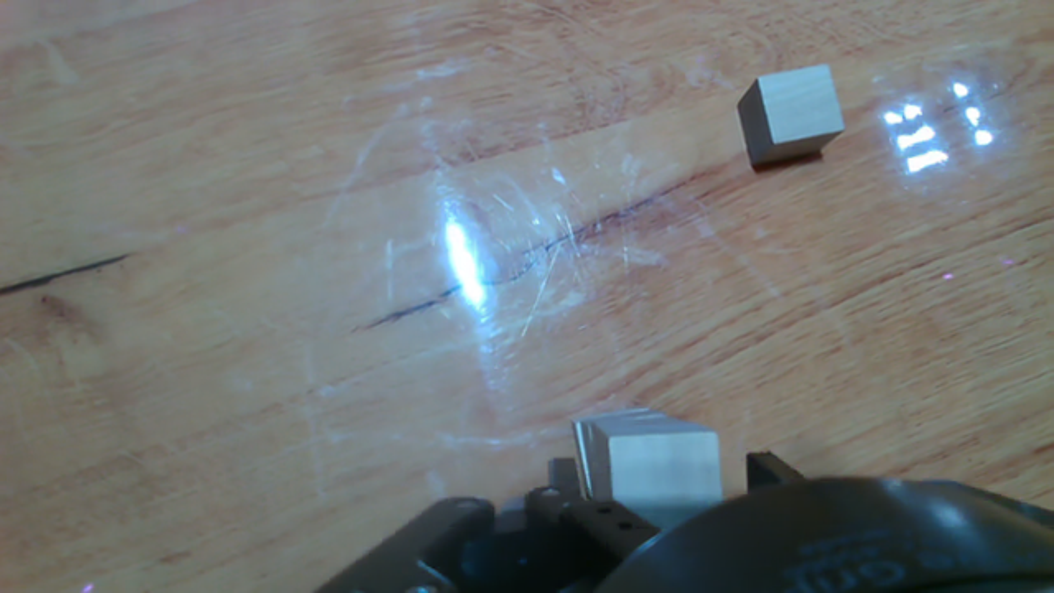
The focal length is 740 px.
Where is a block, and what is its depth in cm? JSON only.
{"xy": [792, 122], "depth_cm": 30.5}
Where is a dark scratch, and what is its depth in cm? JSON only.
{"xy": [35, 282], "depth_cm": 31.8}
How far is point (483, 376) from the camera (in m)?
0.320
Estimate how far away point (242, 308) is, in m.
0.319
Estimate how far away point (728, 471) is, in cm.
32.0
